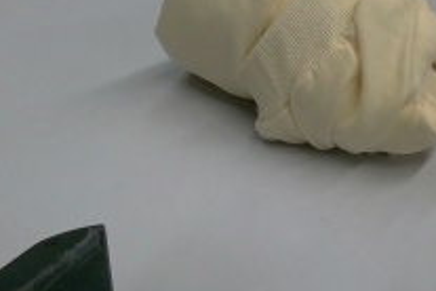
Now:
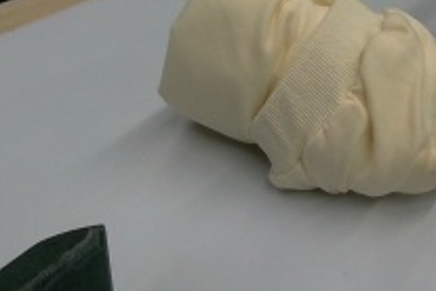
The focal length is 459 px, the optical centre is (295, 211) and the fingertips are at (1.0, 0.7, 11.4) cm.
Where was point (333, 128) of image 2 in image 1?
[322, 70]
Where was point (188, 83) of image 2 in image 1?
[186, 22]
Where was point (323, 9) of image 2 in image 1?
out of view
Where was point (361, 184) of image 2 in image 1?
[345, 134]
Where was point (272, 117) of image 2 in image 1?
[264, 55]
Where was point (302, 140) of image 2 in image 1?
[291, 81]
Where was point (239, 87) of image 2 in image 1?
[235, 25]
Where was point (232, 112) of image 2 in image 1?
[226, 53]
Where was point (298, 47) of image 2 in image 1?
out of view
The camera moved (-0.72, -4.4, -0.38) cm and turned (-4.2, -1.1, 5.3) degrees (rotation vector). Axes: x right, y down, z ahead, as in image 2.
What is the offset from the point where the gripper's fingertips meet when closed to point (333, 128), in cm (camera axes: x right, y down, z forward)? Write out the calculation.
Match in image 1: (322, 70)
Lens distortion: small
Without the rotation = (322, 70) rotated by (4.2, 1.1, -5.3) degrees = (317, 30)
Disparity in y = 30 − 128 = -98 px
Pixels from centre = 30 − 211 = -181 px
Depth = (focal length × move down − pixels from centre × move ahead) ÷ disparity = (459 × (-4.4) − (-181) × (-0.38)) ÷ (-98) = (-2019.6 − 68.78) ÷ (-98) = -2088.38 ÷ (-98) = 21.3 cm
Right of the camera = (x − centre x) × depth ÷ focal length = (333 − 295) × 21.3 ÷ 459 = 1.8 cm
Down from the camera = (y − centre y) × depth ÷ focal length = (128 − 211) × 21.3 ÷ 459 = -3.9 cm
From the fingertips = (right, down, depth) − fingertips = (1.8, -3.9, 21.3) − (1.0, 0.7, 11.4) = (0.8, -4.6, 9.9) cm
Between the fingers? no
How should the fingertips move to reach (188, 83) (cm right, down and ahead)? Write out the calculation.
Match in image 1: (186, 22)
Lens distortion: small
Without the rotation = (186, 22) rotated by (4.2, 1.1, -5.3) degrees = (173, -7)
Disparity in y = -7 − 83 = -90 px
Pixels from centre = -7 − 211 = -218 px
Depth = (focal length × move down − pixels from centre × move ahead) ÷ disparity = (459 × (-4.4) − (-218) × (-0.38)) ÷ (-90) = (-2019.6 − 82.84) ÷ (-90) = -2102.44 ÷ (-90) = 23.4 cm
Right of the camera = (x − centre x) × depth ÷ focal length = (188 − 295) × 23.4 ÷ 459 = -5.5 cm
Down from the camera = (y − centre y) × depth ÷ focal length = (83 − 211) × 23.4 ÷ 459 = -6.5 cm
From the fingertips = (right, down, depth) − fingertips = (-5.5, -6.5, 23.4) − (1.0, 0.7, 11.4) = (-6.5, -7.2, 12.0) cm
Between the fingers? no
